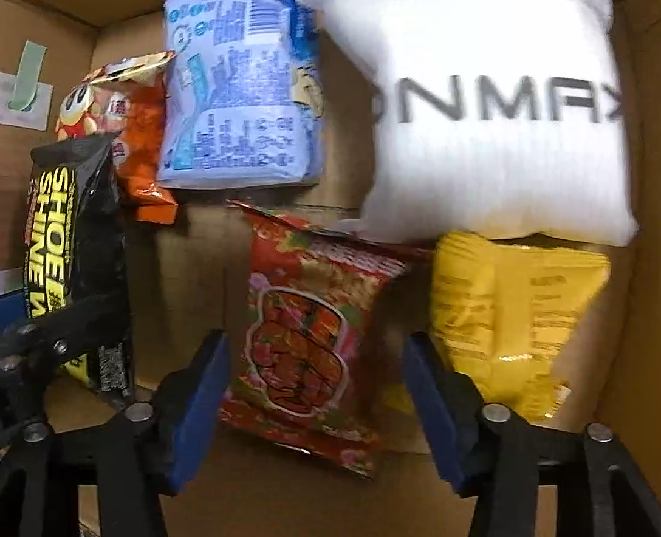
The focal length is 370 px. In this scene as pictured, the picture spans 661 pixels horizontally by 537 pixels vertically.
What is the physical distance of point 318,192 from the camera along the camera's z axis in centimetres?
16.0

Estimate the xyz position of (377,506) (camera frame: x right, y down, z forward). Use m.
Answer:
(0.023, 0.111, 0.148)

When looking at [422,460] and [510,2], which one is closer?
[510,2]

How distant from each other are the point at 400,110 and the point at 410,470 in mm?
167

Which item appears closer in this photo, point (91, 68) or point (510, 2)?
point (510, 2)

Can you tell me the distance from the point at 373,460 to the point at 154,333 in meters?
0.137

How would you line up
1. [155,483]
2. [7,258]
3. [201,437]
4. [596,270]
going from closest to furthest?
[155,483]
[201,437]
[596,270]
[7,258]

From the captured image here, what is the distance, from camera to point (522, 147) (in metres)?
0.099

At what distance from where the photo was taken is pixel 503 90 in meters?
0.096

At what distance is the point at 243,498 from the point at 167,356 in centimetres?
9.2

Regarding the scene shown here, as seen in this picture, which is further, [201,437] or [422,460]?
[422,460]

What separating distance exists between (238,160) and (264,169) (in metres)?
0.011

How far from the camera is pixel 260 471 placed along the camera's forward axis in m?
0.166

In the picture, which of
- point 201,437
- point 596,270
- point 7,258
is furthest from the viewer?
point 7,258

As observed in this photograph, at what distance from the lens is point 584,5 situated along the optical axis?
90mm

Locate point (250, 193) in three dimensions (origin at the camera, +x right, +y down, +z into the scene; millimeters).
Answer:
(-37, -34, 167)

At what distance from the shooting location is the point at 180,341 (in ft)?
0.632

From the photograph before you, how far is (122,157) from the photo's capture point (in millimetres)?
143

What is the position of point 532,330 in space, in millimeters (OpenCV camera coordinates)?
(70, 23, 116)

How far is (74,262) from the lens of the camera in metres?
0.120

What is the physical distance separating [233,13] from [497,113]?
104 mm

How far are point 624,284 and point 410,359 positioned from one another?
0.125 meters

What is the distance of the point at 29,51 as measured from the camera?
0.448ft
